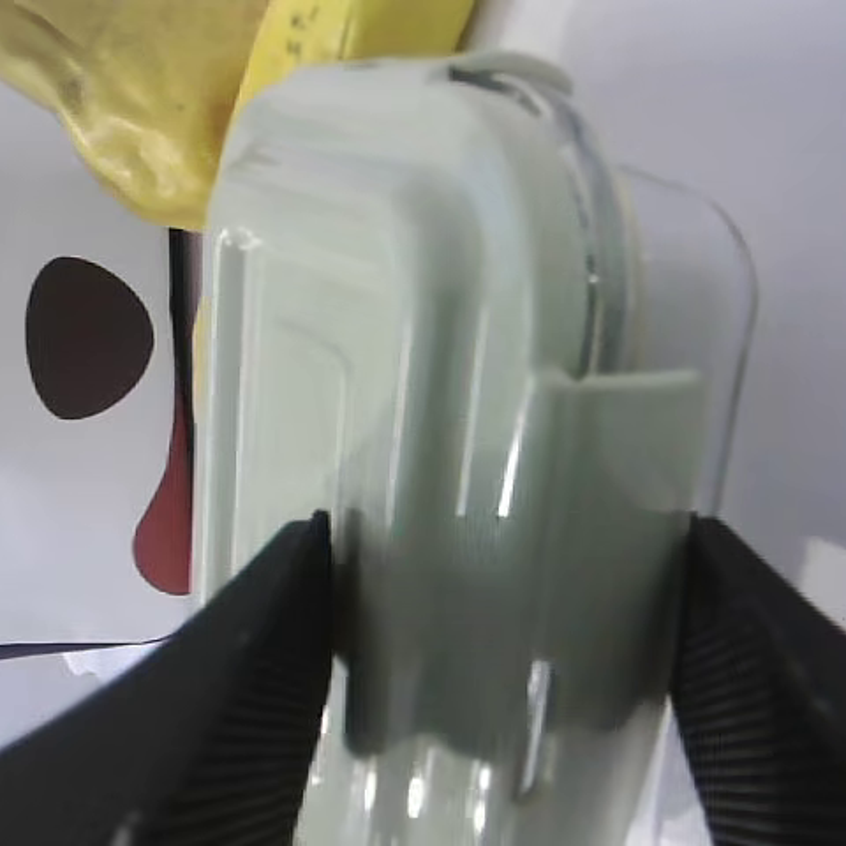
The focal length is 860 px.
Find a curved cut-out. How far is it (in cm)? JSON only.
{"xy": [90, 335], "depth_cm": 29.6}
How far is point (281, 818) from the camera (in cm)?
9.2
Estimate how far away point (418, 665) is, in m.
0.099
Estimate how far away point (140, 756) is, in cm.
6.6
